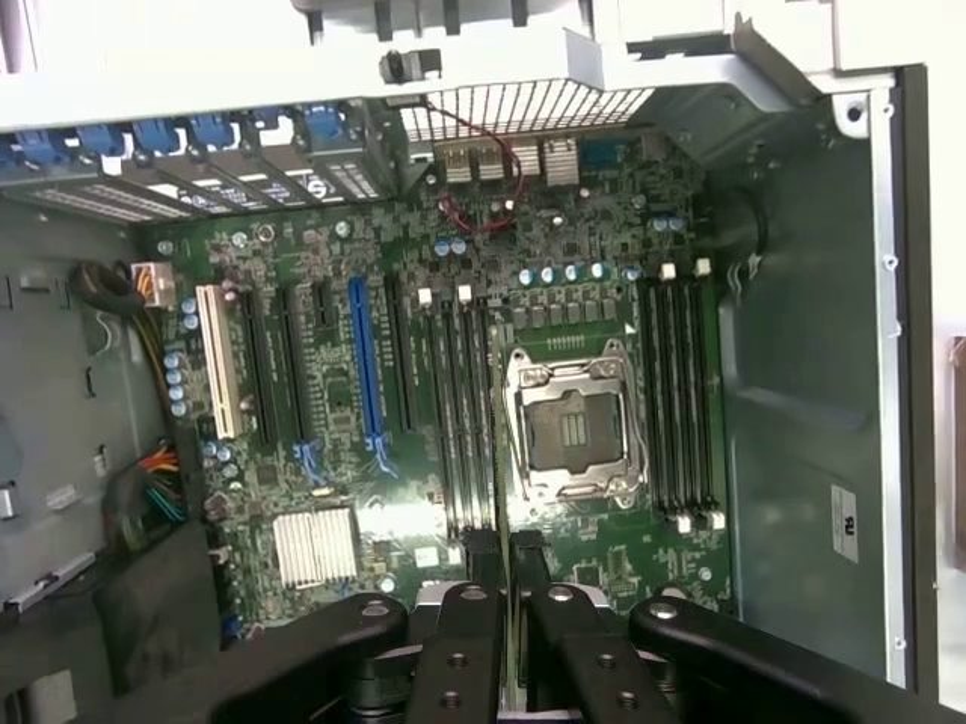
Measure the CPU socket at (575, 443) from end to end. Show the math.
Real span ≈ 8.2 cm
Edges: (567, 360), (581, 499)
Span in the image = sqrt((581 - 567)^2 + (499 - 360)^2) = 140 px
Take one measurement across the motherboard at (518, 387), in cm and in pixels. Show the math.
Real span ≈ 31.8 cm
Edges: (177, 424), (719, 366)
Span in the image = sqrt((719 - 177)^2 + (424 - 366)^2) = 545 px
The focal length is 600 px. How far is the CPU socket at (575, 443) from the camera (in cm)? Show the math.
Distance from the camera = focal length * real span / span in the image = 600 * 8.2 / 140 = 35.1 cm
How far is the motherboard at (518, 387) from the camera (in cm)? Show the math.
Distance from the camera = focal length * real span / span in the image = 600 * 31.8 / 545 = 35.0 cm
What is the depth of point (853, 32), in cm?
19.0
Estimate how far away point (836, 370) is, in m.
0.235
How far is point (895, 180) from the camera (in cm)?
19.6
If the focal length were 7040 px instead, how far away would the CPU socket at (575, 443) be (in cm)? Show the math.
Distance from the camera = focal length * real span / span in the image = 7040 * 8.2 / 140 = 412.3 cm
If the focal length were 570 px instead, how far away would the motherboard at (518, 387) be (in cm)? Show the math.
Distance from the camera = focal length * real span / span in the image = 570 * 31.8 / 545 = 33.3 cm
